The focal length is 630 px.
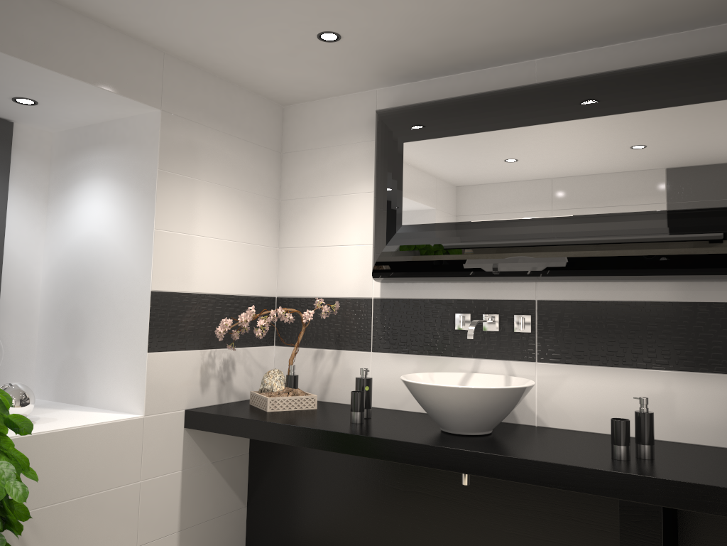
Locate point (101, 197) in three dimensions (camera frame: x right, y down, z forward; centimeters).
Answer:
(-129, -27, 310)

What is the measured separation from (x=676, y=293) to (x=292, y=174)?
6.88ft

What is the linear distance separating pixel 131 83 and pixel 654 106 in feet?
7.19

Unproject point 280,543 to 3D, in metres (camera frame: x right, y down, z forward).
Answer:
(-0.42, 1.49, 3.22)

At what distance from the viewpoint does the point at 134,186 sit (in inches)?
117

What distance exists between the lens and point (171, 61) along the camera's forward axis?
300cm

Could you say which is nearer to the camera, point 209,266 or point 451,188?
point 451,188

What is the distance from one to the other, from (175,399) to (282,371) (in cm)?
73

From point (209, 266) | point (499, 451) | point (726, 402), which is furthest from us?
point (209, 266)

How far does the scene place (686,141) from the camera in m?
2.35

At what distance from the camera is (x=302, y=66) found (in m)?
3.11

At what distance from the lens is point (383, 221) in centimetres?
302

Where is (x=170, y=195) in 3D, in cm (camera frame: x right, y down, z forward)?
(-91, -27, 297)

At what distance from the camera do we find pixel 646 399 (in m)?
2.22

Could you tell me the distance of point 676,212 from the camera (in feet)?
7.70

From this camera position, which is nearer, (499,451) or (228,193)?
(499,451)

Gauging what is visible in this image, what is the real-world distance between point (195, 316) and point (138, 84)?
1112 mm

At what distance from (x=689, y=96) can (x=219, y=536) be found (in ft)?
9.58

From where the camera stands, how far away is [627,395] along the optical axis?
261 centimetres

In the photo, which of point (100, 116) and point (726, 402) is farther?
point (100, 116)

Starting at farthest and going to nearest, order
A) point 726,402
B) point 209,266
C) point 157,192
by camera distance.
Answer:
point 209,266, point 157,192, point 726,402

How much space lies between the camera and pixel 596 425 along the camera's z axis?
2.66 m

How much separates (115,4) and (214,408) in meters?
1.85
